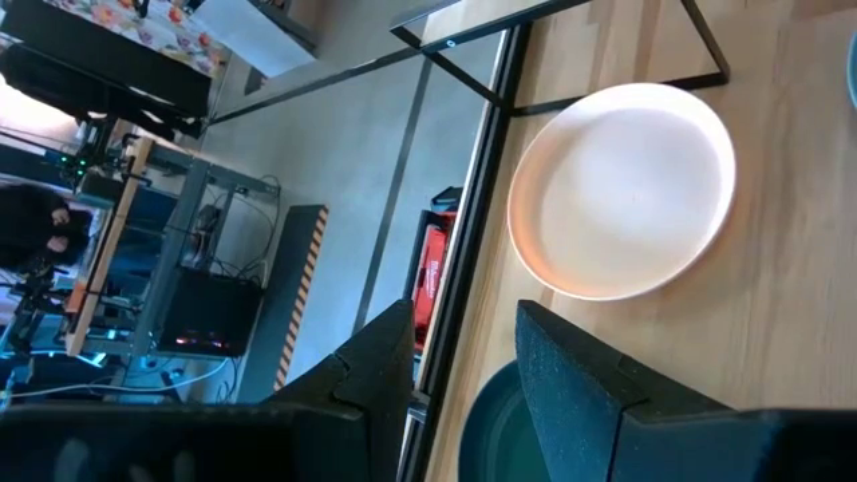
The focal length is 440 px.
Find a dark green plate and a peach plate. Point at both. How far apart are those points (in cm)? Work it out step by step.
Dark green plate: pixel (496, 427), depth ≈ 37.8 cm
Peach plate: pixel (623, 190), depth ≈ 36.7 cm
Difference in the image plane ≈ 23.2 cm
Depth difference = 37.8 - 36.7 = 1.1 cm
Straight-line distance = sqrt(difference in the image plane^2 + depth difference^2) = sqrt(23.2^2 + 1.1^2) = 23.2 cm
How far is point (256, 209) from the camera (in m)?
3.112
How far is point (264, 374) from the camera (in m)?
2.527
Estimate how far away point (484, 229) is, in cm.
46.4
